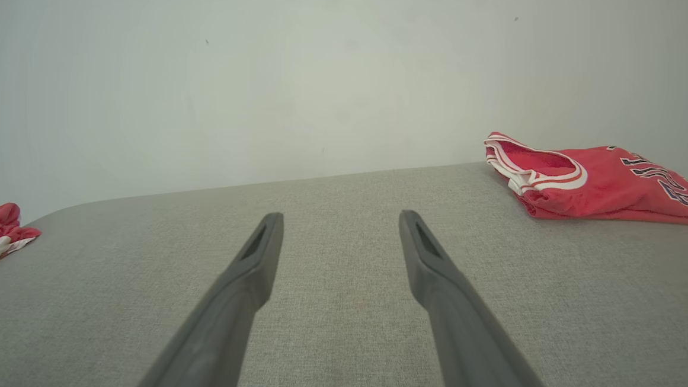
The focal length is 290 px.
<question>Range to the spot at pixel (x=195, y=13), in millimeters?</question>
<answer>Around 577 millimeters.</answer>
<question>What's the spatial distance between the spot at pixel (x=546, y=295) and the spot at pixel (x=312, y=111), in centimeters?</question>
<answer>Around 53.1 centimeters.</answer>
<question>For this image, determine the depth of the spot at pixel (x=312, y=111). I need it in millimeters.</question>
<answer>Around 621 millimeters.</answer>
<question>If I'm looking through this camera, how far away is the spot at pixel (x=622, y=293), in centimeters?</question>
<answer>Around 19.7 centimeters.</answer>
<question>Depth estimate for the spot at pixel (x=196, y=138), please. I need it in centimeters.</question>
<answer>Around 67.8 centimeters.</answer>
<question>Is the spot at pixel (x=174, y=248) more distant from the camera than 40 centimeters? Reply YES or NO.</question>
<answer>NO.</answer>
